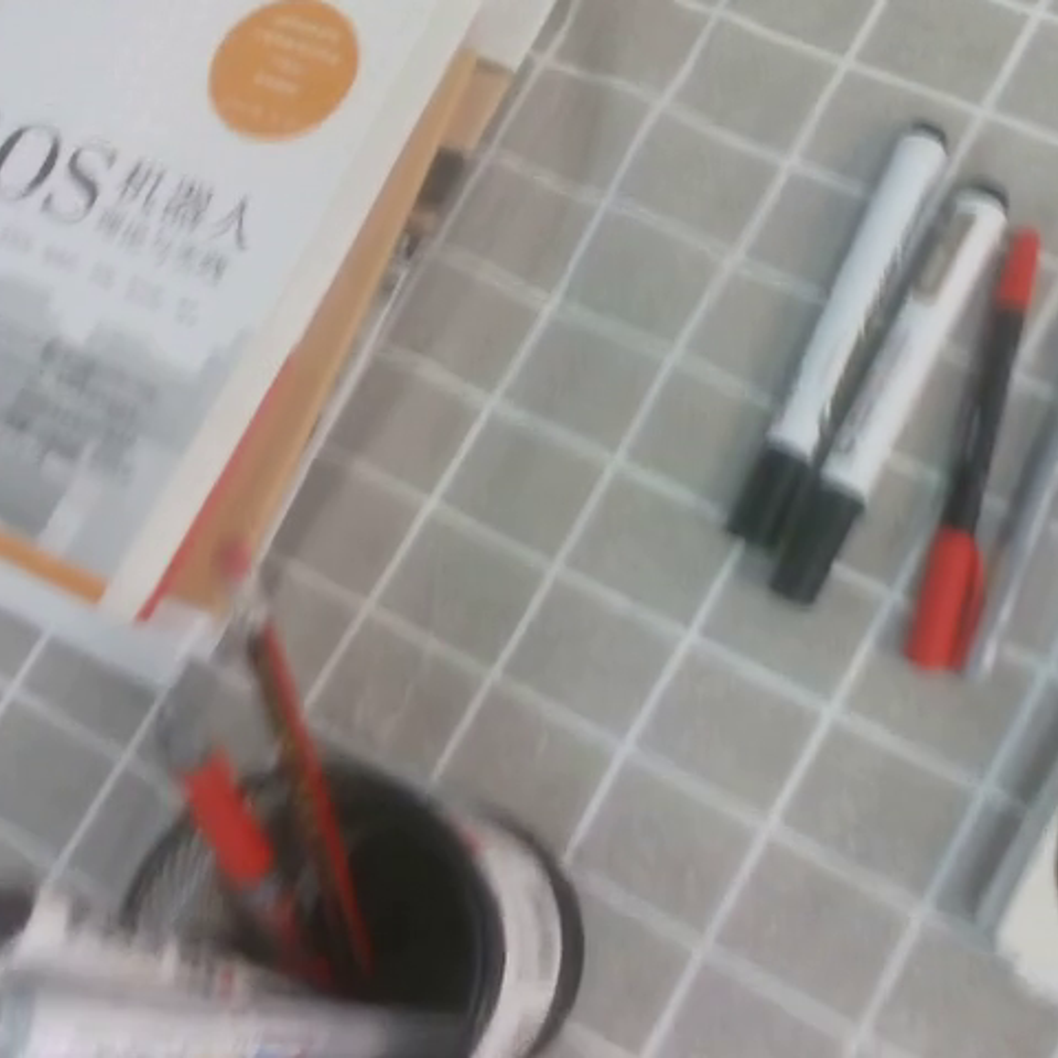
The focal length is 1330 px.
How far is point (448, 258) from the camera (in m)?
0.443
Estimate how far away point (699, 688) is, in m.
0.395
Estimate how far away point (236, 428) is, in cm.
41.0
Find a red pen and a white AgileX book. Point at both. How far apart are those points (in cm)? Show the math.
Red pen: at (951, 589), depth: about 38.0 cm
White AgileX book: at (181, 159), depth: about 42.0 cm
Gap across the image: about 26.8 cm
Depth gap = 42.0 - 38.0 = 4.0 cm
Total distance = sqrt(gap across the image^2 + depth gap^2) = sqrt(26.8^2 + 4.0^2) = 27.1 cm
